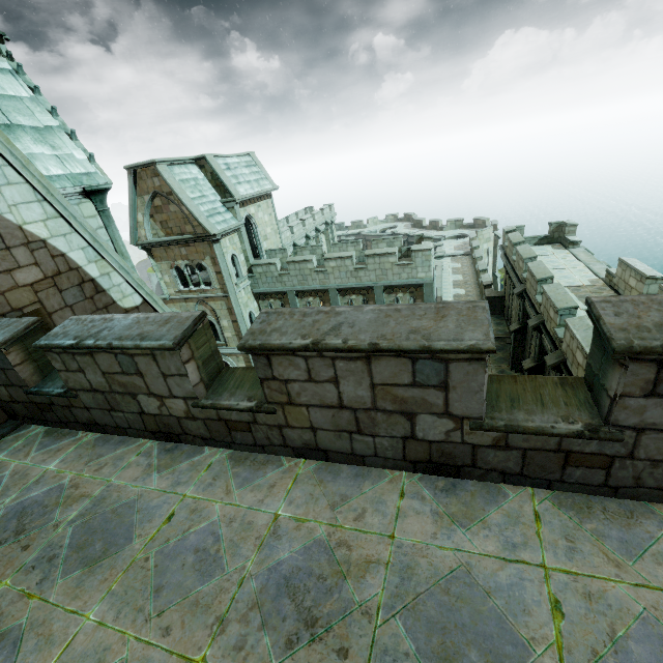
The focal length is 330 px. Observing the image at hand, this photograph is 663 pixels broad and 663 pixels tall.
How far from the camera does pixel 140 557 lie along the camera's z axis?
10.7ft

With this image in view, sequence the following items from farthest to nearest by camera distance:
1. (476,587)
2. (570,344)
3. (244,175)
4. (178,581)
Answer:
(244,175), (570,344), (178,581), (476,587)

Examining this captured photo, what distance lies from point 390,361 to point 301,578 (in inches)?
79.9

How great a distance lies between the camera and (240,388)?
161 inches

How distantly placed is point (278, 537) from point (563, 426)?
2.80 metres

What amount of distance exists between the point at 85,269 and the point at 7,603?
6016 mm

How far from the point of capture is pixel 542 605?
2.44 meters

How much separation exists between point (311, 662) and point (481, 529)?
67.3 inches

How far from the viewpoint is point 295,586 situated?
2814 mm

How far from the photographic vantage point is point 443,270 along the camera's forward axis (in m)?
34.8

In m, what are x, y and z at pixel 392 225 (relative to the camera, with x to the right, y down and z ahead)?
(10.77, -18.87, 58.91)

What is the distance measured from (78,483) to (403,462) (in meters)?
4.16

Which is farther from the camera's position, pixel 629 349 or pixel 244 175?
pixel 244 175

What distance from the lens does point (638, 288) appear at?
42.5 feet

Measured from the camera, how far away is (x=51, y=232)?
6500 mm

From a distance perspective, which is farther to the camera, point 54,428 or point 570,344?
point 570,344

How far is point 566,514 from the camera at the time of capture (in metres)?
2.97

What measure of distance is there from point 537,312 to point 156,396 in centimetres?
1480

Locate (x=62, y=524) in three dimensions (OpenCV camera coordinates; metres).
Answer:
(-3.06, 2.20, 3.77)

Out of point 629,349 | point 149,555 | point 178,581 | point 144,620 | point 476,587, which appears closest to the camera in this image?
point 629,349

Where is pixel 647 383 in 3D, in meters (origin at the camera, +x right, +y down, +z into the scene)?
(2.35, 0.39, 2.46)

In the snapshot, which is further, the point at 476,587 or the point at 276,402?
the point at 276,402

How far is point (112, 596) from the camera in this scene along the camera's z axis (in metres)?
2.99
